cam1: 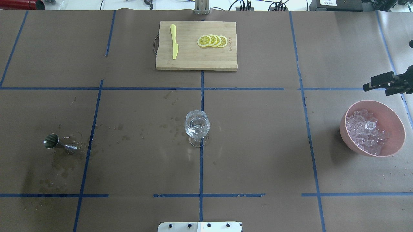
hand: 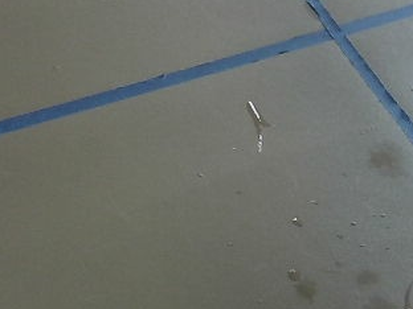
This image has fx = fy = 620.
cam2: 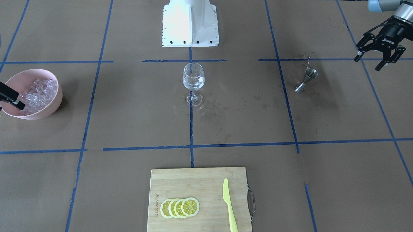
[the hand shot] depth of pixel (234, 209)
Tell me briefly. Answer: About 35.6 centimetres from the camera.
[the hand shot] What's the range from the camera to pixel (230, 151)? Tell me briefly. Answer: I'd estimate 37.9 centimetres.
